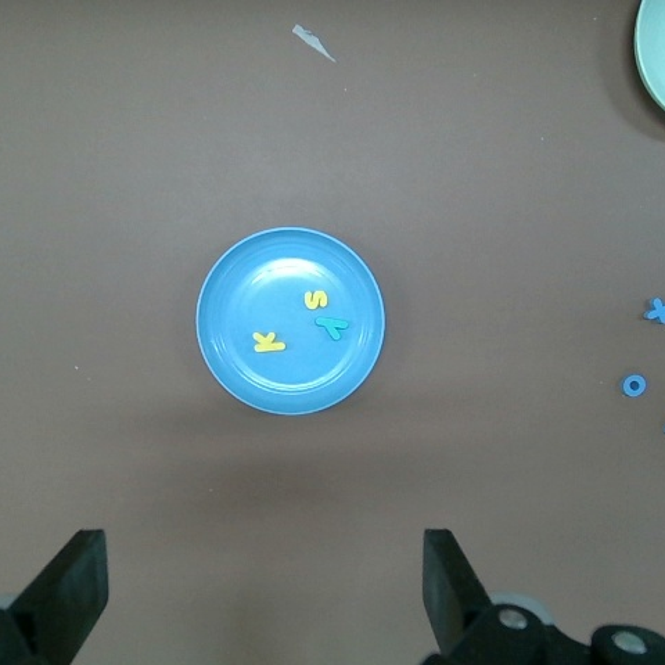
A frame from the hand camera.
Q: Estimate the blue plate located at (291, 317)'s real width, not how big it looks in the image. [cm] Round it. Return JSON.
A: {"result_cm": 20}
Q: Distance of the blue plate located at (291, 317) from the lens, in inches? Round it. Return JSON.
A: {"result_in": 23}
